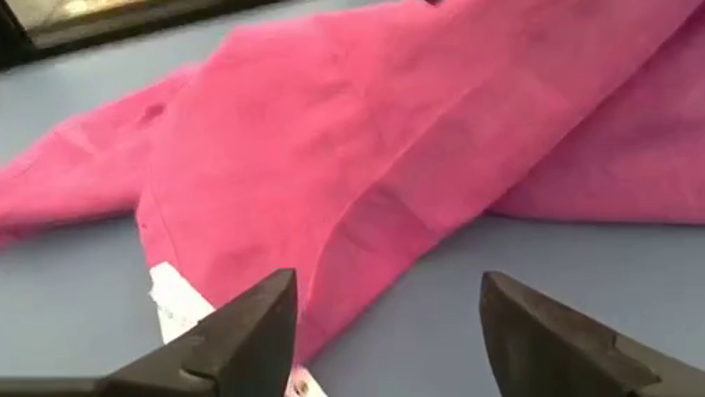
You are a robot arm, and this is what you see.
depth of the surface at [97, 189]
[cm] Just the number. 22.6
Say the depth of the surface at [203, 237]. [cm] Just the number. 19.2
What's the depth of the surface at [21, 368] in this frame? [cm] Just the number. 17.1
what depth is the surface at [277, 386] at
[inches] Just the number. 3.3
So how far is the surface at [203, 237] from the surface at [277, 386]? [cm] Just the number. 11.9
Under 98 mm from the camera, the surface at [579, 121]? no
